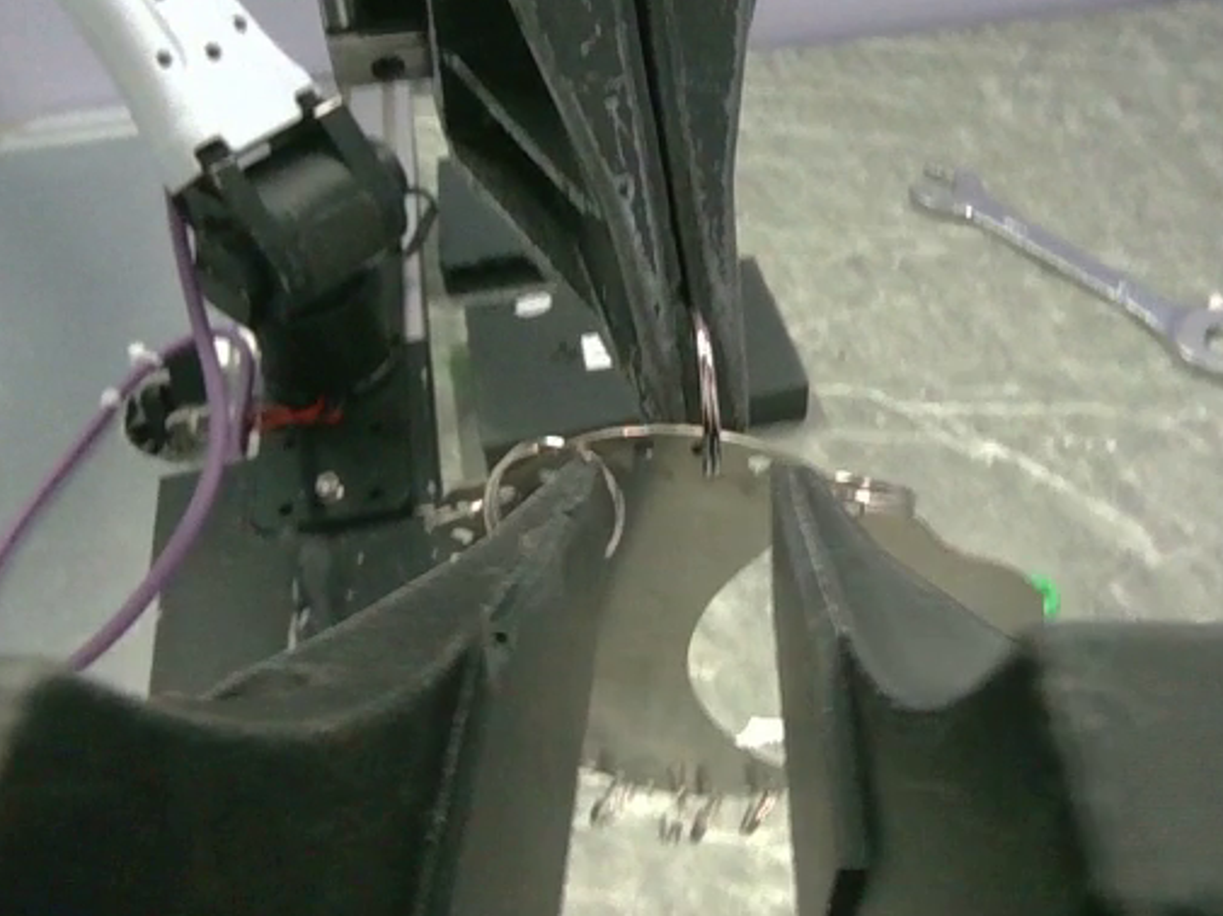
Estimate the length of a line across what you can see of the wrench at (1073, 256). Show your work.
Physical span ~ 19.6 cm
Endpoints: (929, 172), (1211, 337)
Apparent span = sqrt((1211 - 929)**2 + (337 - 172)**2) = 327 px
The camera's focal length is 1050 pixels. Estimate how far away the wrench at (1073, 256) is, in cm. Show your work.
Depth = focal length * physical span / apparent span = 1050 * 19.6 / 327 = 62.9 cm
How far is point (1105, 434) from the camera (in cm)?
52.4
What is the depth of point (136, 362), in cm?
54.1
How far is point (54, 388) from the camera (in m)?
0.534
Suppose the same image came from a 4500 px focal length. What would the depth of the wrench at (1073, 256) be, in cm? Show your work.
Depth = focal length * physical span / apparent span = 4500 * 19.6 / 327 = 269.7 cm
